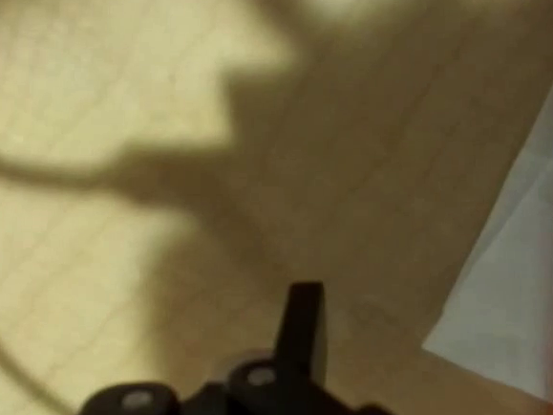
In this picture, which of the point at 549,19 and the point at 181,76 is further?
the point at 181,76

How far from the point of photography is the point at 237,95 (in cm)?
15.4

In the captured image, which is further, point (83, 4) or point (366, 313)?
point (366, 313)

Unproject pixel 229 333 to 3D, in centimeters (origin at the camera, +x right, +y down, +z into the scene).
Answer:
(-1.2, 3.2, 18.3)

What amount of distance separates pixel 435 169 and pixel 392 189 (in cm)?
1.1

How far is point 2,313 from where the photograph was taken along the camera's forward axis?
193 mm

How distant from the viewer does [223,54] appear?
151 mm

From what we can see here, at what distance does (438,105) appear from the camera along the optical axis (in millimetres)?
146

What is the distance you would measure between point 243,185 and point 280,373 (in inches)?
2.31

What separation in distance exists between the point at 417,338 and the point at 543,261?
38mm

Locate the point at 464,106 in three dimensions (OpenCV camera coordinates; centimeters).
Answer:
(4.0, -2.1, 14.5)

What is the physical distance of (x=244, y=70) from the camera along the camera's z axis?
151mm

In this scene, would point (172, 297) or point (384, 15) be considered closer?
point (384, 15)

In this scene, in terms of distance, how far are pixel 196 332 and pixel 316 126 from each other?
66 millimetres

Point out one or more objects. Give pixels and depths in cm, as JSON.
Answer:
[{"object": "tan table", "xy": [88, 88], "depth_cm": 16.0}]

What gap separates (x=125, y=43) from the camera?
154 millimetres

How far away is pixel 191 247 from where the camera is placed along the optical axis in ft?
0.57

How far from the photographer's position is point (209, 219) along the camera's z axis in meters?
0.17
